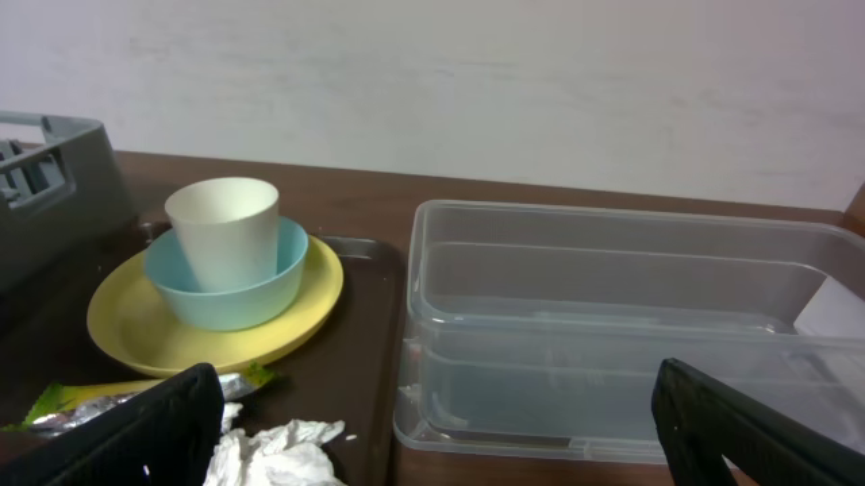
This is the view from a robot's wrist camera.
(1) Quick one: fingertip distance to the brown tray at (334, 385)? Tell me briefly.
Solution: That's about 21.4 cm.
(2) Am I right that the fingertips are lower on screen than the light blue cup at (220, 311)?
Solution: Yes.
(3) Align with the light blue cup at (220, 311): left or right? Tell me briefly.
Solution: Left, judging by the image.
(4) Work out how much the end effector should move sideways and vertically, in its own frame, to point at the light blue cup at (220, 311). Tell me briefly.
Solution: Shift 14.6 cm to the left and 9.9 cm down.
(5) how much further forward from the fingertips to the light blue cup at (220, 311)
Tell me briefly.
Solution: About 18.3 cm along the axis.
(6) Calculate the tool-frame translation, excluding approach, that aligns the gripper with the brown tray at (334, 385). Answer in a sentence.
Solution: Move the gripper 6.3 cm to the left and 13.7 cm down.
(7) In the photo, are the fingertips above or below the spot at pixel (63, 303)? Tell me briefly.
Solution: The fingertips appear below the spot at pixel (63, 303) in the photo.
